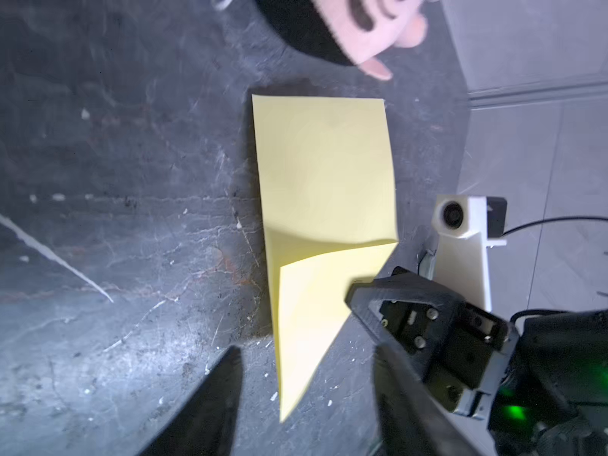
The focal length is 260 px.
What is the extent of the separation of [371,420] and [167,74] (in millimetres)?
508

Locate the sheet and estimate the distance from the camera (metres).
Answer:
(323, 178), 0.158 metres

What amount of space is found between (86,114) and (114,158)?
0.019 m

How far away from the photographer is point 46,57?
0.096 meters

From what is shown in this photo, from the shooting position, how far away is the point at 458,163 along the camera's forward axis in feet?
2.021

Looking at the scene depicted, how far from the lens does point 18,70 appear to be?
0.302 feet

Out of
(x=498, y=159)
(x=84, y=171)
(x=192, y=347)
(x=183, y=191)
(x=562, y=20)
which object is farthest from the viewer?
(x=498, y=159)

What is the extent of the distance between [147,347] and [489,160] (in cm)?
80.0

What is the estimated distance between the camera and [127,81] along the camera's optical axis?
0.379ft

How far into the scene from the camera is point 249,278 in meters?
0.188

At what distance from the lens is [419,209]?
0.449m

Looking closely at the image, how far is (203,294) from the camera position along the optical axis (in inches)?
6.43

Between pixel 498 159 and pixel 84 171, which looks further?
pixel 498 159

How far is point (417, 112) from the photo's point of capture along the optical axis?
0.377 metres

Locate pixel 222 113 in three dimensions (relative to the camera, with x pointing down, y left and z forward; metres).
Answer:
(-0.065, 0.049, 0.152)

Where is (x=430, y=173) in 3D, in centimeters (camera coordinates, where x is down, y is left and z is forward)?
(-9.5, -23.4, 46.4)

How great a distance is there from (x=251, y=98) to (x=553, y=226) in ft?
2.419

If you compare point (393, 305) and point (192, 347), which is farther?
point (393, 305)
